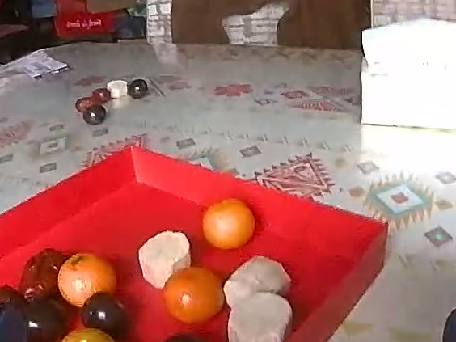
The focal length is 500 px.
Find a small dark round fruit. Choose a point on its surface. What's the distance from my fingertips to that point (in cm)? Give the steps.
Where the fingertips would meet: pixel (235, 290), depth ≈ 13.1 cm
Small dark round fruit: pixel (105, 314), depth ≈ 25.6 cm
Ahead = object depth - fingertip depth = 25.6 - 13.1 = 12.5 cm
Right of the fingertips ≈ -7.1 cm
Down from the fingertips ≈ 4.9 cm
Total distance = √(ahead² + right² + down²) = √(12.5² + (-7.1)² + 4.9²) = 15.2 cm
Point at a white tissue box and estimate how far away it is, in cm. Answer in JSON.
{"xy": [437, 99], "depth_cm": 47.0}
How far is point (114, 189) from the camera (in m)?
0.412
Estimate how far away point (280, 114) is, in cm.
55.3
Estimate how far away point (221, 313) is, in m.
0.277
